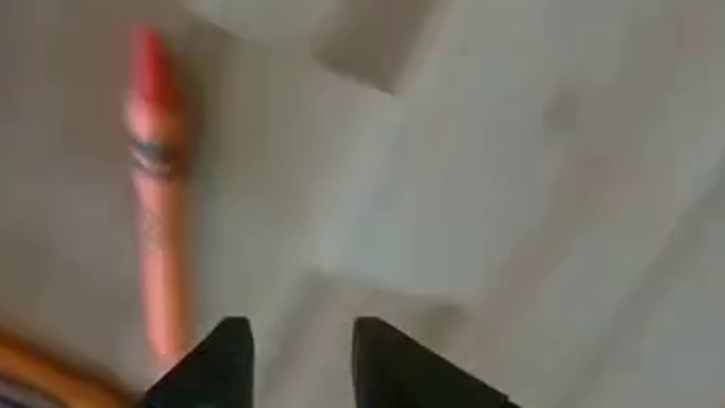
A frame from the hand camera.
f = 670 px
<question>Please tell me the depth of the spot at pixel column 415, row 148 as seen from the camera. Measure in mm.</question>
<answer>141</answer>
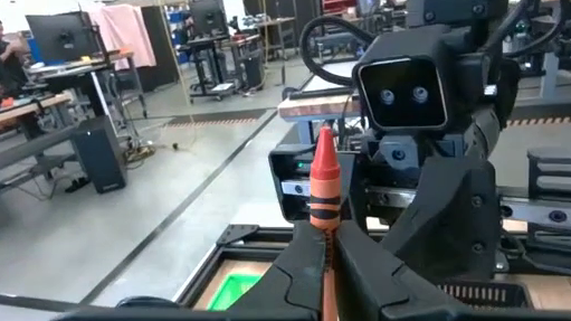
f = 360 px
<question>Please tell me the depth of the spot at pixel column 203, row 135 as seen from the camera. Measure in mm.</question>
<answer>4367</answer>
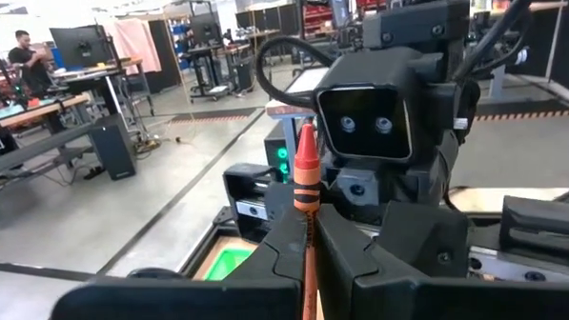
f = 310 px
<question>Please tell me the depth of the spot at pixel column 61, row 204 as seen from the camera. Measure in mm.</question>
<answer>2873</answer>
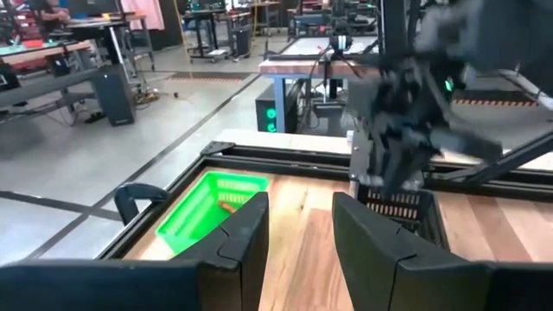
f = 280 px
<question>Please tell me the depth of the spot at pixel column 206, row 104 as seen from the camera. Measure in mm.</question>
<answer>3566</answer>
